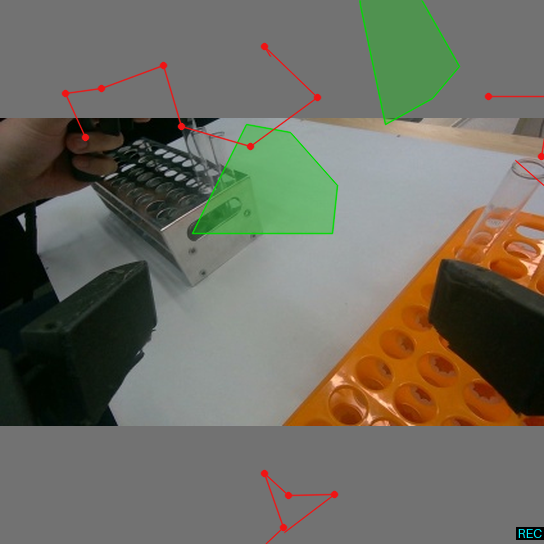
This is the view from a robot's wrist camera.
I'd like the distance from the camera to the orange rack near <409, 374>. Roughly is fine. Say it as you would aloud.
fourteen centimetres
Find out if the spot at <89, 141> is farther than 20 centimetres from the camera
yes
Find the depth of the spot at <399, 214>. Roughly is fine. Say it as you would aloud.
thirty centimetres
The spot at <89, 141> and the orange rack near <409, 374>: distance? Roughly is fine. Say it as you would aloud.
thirty-three centimetres
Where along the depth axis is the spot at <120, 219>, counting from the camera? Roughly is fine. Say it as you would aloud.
forty centimetres
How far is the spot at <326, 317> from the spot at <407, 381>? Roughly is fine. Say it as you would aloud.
ten centimetres
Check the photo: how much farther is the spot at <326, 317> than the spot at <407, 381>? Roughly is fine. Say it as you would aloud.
nine centimetres
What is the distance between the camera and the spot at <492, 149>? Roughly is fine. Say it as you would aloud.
thirty-nine centimetres
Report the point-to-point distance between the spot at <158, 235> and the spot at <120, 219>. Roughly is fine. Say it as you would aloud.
nineteen centimetres
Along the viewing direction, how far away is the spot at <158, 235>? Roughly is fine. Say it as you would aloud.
twenty-five centimetres
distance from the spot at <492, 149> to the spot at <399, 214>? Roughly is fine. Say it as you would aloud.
twenty-three centimetres
